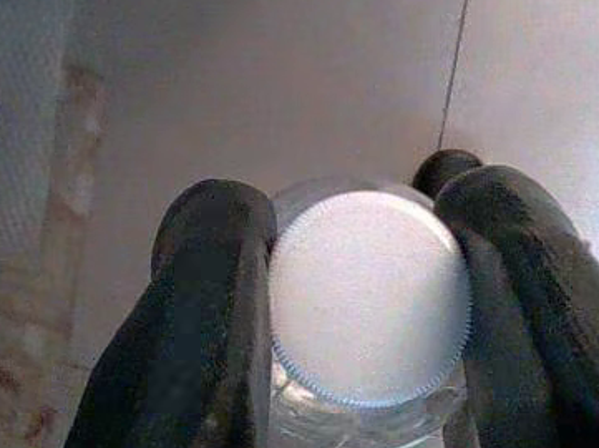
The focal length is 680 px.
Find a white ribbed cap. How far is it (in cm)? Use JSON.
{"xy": [367, 269], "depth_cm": 8.9}
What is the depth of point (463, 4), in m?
0.577
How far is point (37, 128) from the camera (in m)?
0.637
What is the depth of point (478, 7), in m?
0.576
